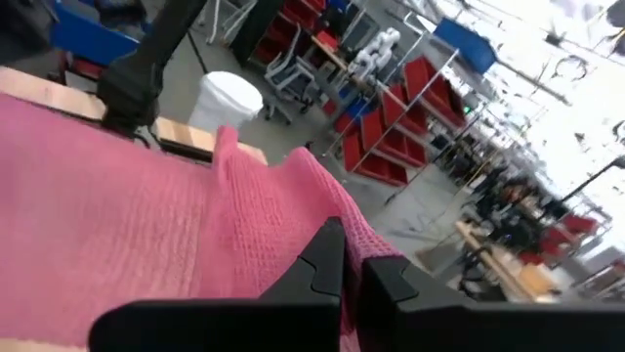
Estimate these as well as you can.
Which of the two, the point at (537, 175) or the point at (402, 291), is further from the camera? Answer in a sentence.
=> I think the point at (537, 175).
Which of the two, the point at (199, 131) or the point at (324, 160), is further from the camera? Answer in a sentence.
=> I think the point at (324, 160).
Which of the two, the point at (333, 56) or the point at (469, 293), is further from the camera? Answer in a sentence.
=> I think the point at (333, 56).
